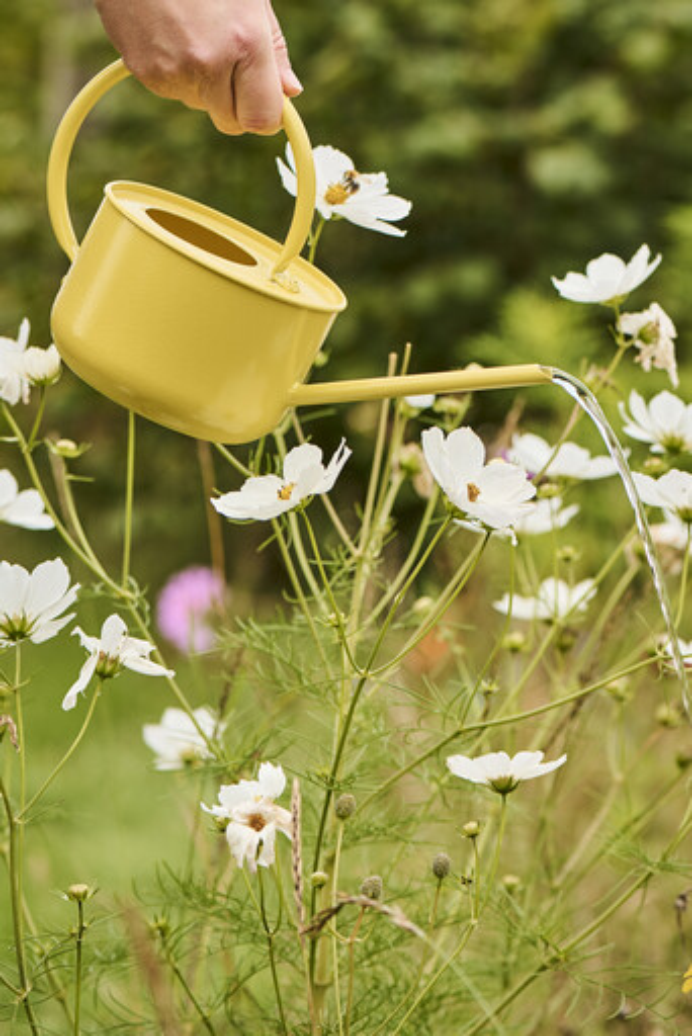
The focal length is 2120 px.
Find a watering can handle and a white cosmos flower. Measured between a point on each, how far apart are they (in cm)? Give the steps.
Watering can handle: at (83, 110), depth ≈ 110.2 cm
White cosmos flower: at (284, 486), depth ≈ 101.3 cm
Gap across the image ≈ 22.4 cm
Depth gap = 110.2 - 101.3 = 8.9 cm
Straight-line distance = sqrt(gap across the image^2 + depth gap^2) = sqrt(22.4^2 + 8.9^2) = 24.1 cm
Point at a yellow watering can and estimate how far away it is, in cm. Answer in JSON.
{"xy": [207, 304], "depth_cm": 104.3}
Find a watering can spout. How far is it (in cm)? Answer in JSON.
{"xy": [419, 385], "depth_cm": 102.3}
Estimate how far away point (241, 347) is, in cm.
105.6
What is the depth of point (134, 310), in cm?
105.8
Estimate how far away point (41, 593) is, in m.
1.010
